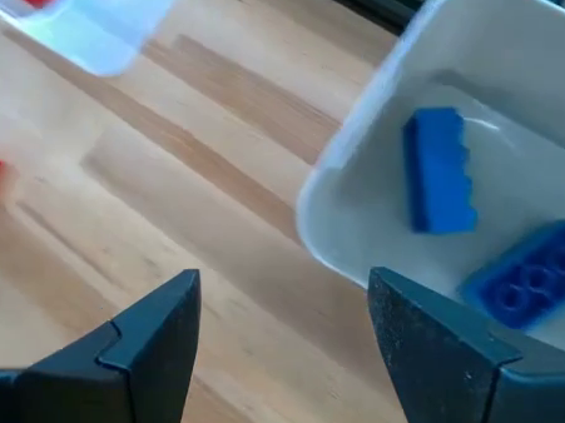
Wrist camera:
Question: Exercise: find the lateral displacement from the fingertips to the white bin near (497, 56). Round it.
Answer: Right by 11 cm

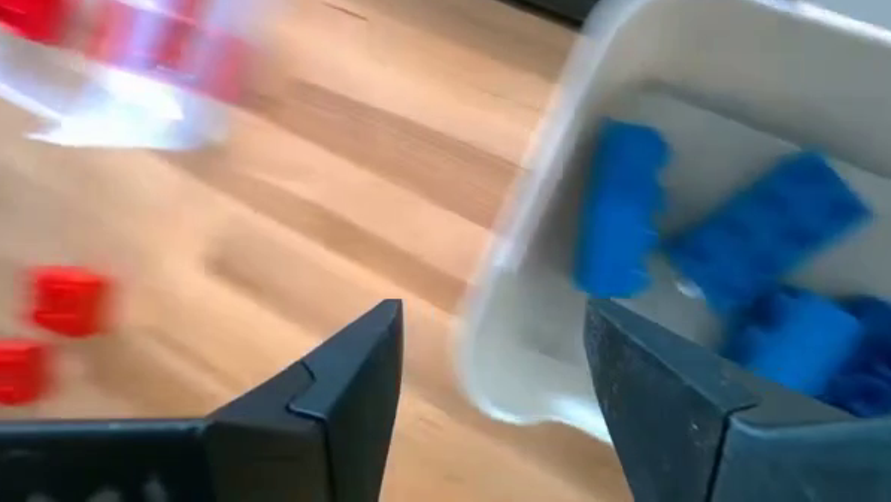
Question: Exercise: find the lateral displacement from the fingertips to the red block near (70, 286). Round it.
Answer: Left by 21 cm

